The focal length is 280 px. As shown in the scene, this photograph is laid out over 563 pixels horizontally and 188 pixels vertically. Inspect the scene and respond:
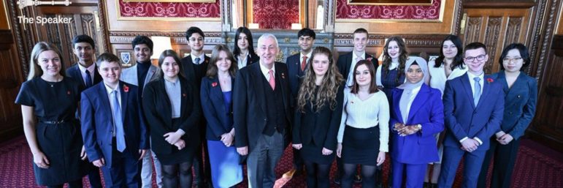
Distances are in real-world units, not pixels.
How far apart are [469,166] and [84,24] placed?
600 centimetres

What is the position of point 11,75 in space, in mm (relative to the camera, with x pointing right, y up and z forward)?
(-4250, 287, 4352)

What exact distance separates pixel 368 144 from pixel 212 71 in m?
1.34

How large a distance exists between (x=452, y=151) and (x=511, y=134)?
1.71ft

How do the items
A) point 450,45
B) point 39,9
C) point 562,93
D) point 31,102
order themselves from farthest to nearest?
point 39,9 > point 562,93 > point 450,45 > point 31,102

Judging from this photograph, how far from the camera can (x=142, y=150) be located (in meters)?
2.25

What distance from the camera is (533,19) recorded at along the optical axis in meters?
4.63

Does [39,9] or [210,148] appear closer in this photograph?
[210,148]

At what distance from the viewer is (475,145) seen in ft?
7.14

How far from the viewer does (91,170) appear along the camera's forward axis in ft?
7.48

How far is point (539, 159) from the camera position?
12.1 ft

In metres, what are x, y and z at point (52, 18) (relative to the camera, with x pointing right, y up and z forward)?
(-3.99, 1.31, 4.83)

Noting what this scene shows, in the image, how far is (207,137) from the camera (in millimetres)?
2326

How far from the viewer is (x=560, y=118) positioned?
4031 millimetres

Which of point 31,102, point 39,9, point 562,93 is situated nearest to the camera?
point 31,102

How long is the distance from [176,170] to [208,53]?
3191 millimetres

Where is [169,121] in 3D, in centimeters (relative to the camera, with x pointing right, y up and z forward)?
(-87, -21, 215)

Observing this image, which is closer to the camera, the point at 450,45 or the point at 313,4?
the point at 450,45

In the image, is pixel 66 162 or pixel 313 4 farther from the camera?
pixel 313 4

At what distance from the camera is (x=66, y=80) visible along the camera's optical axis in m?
2.07

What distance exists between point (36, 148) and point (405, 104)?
8.98 feet

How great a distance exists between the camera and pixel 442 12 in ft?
15.7

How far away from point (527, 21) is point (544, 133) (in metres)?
1.89
